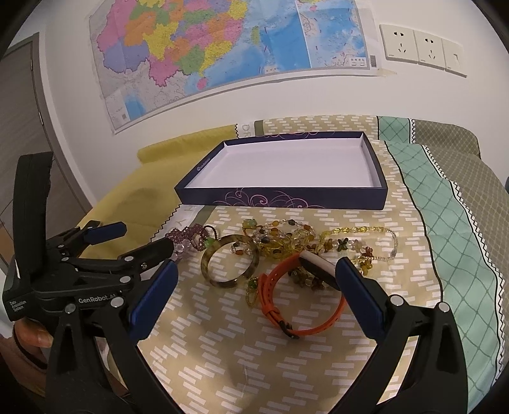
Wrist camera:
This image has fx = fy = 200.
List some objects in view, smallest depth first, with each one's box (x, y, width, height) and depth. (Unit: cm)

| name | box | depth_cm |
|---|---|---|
| orange fitness band | [257, 251, 89, 88] | 14.7 |
| yellow beaded bracelet | [311, 226, 87, 49] | 15.1 |
| dark blue box lid | [175, 132, 212, 78] | 19.1 |

